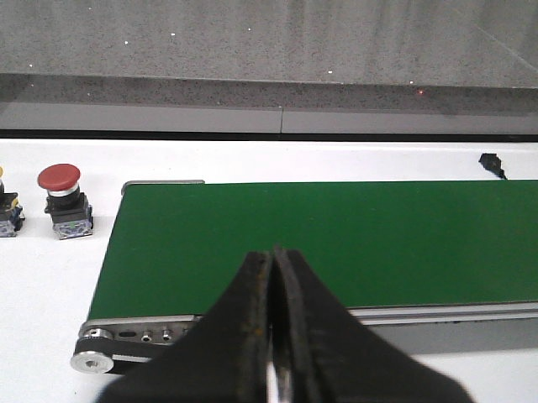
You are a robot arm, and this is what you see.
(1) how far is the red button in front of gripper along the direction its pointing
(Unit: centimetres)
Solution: Roughly 28.9 centimeters.
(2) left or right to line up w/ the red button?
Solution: Left.
